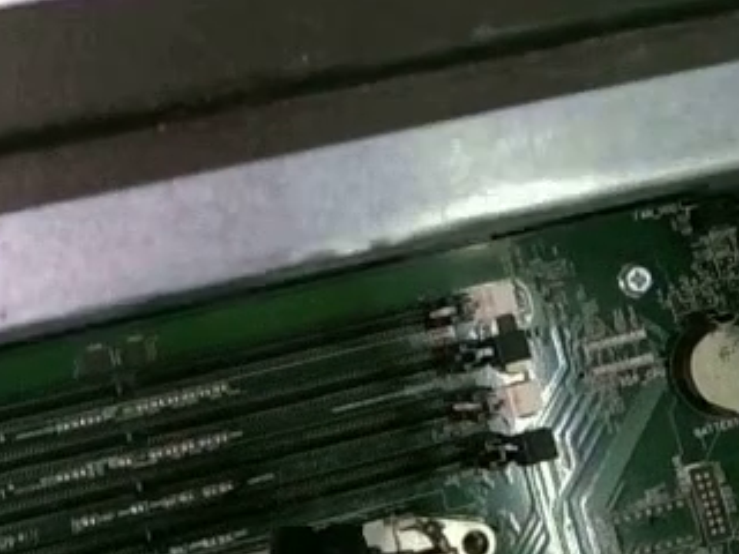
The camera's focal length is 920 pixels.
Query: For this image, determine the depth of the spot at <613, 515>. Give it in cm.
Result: 21.5 cm
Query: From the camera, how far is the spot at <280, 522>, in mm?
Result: 198 mm
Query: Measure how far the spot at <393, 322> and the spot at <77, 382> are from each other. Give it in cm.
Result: 7.0 cm
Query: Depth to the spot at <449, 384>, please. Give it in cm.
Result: 20.6 cm
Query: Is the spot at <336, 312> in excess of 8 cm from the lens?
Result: yes
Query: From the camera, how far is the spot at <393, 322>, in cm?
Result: 20.6 cm
